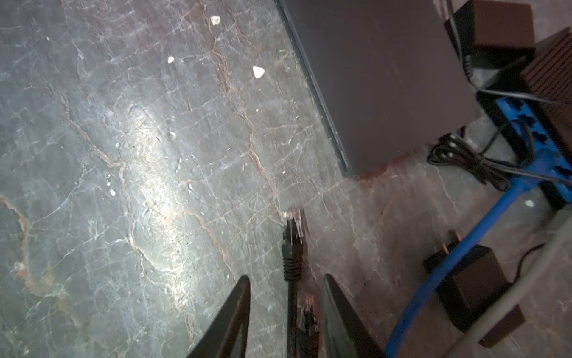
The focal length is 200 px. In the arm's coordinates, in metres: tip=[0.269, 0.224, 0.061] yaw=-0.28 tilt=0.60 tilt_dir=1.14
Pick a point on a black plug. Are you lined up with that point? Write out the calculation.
Black plug: pixel (292, 245)
Spot straight below the gripper: (272, 258)
Offset right in the picture ≈ 0.012 m
Offset up in the picture ≈ 0.011 m
Picture right, in the arm's axes = (cos(yaw), sin(yaw)) = (cos(-0.28), sin(-0.28)) = (0.961, -0.276)
Picture up, in the arm's axes = (-sin(yaw), cos(yaw)) = (0.276, 0.961)
Move = offset right · picture right + offset up · picture up = 0.012 · (0.961, -0.276) + 0.011 · (0.276, 0.961) = (0.015, 0.007) m
Target = tip + move = (0.269, 0.224) + (0.015, 0.007) = (0.284, 0.231) m
Distance to move = √(0.015² + 0.007²) = 0.017 m
Lined up (within 0.02 m)? 0.017 < 0.02, so yes
